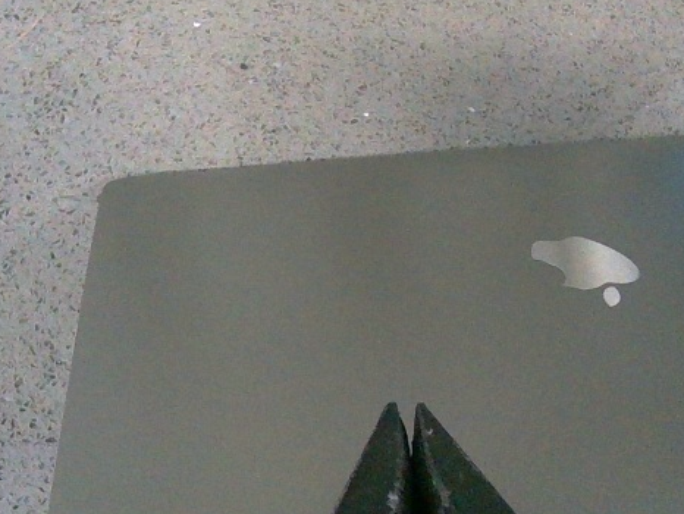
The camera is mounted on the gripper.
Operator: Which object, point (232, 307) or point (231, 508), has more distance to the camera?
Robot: point (232, 307)
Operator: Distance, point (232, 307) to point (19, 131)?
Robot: 12.0 cm
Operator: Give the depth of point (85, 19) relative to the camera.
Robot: 27.8 cm
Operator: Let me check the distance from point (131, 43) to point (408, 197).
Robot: 14.6 cm
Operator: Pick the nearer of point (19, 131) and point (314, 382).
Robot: point (314, 382)
